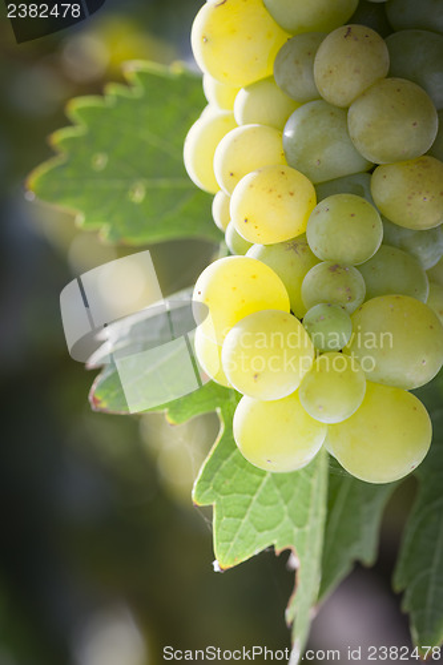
Input: I'm wondering whether the yellow-green grape at x=382, y=435 is less wide than 3 centimetres.
Output: yes
